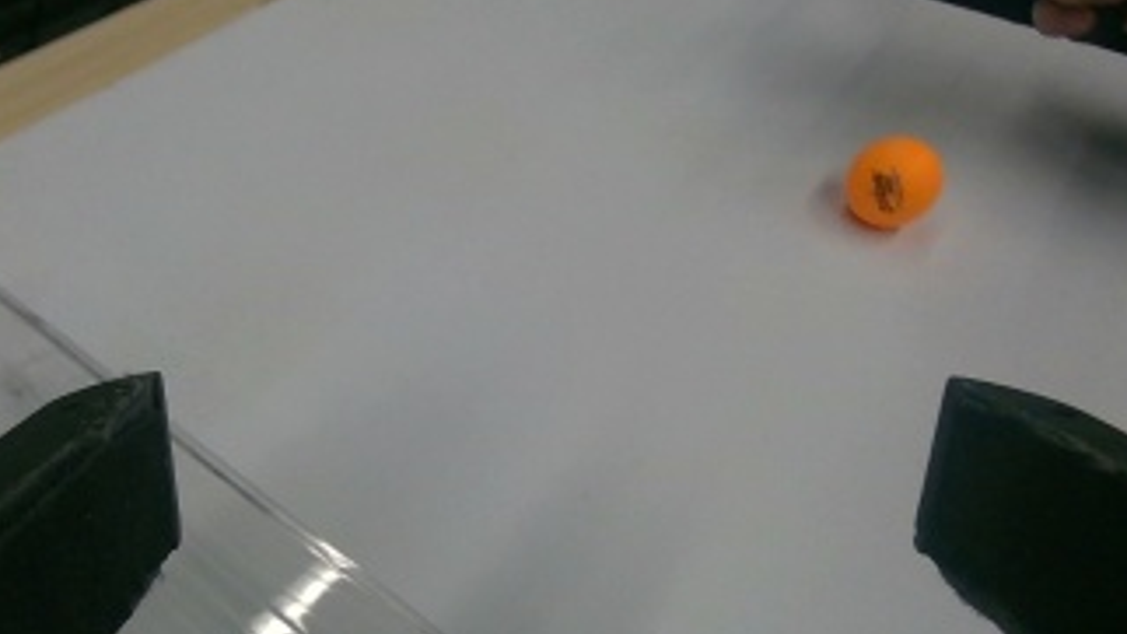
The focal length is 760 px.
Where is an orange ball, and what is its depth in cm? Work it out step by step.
Location: (894, 180)
Endpoints: (863, 151), (925, 213)
Size in pixels = √((925 − 863)² + (213 − 151)²) = 88 px
Actual size ≈ 3.8 cm
Distance = focal length × actual size ÷ size in pixels = 760 × 3.8 ÷ 88 = 32.8 cm
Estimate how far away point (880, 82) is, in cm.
43.9
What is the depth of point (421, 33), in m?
0.46
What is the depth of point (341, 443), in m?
0.28
